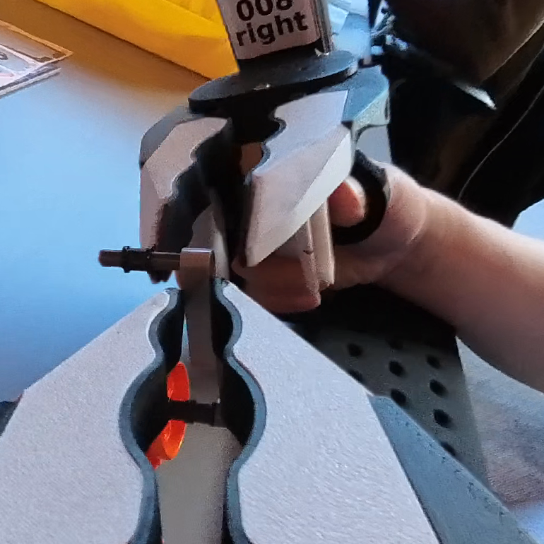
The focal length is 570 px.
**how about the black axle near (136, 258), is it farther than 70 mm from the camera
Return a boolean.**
True

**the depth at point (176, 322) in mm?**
122 mm.

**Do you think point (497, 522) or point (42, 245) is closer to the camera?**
Point (497, 522).

